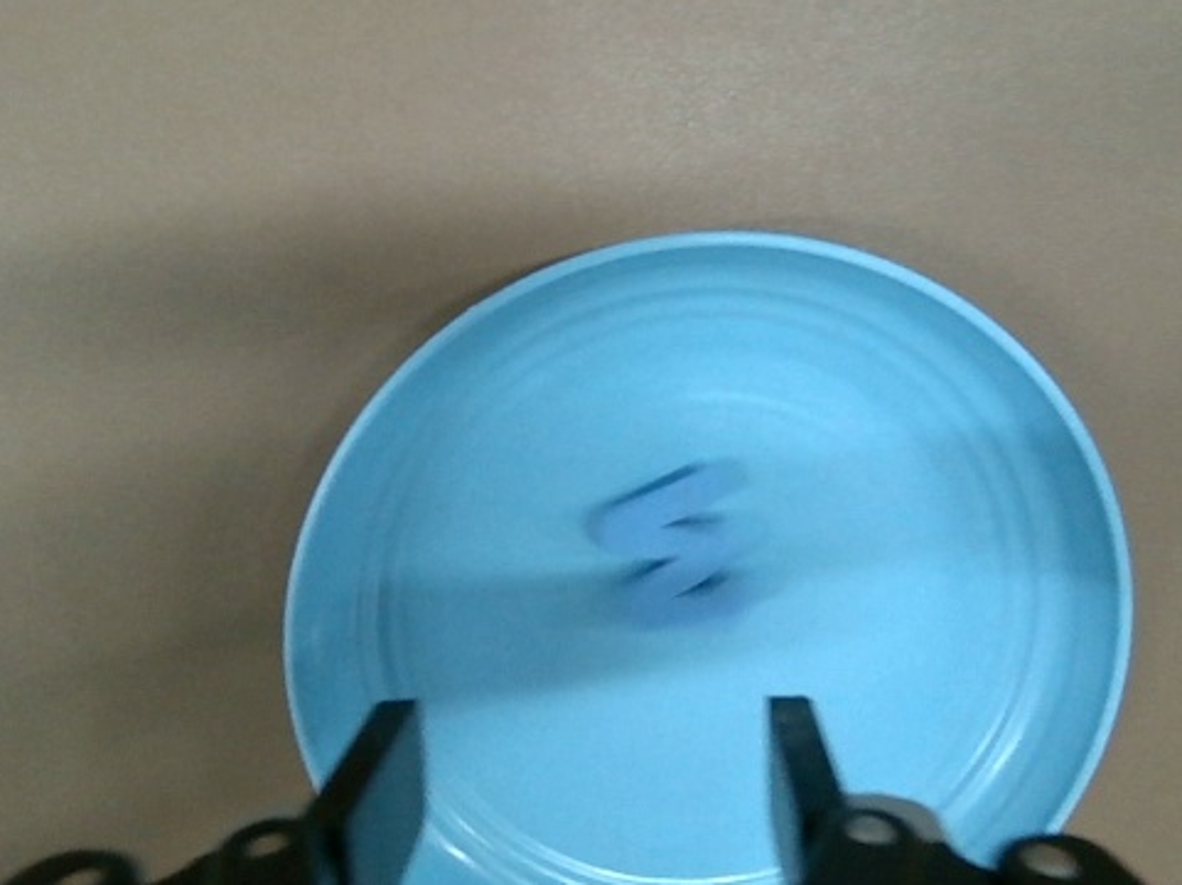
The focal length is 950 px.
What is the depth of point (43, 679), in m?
0.24
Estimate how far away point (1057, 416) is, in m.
0.21
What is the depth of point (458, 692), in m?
0.24
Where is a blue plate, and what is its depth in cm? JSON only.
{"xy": [905, 519], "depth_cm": 23.7}
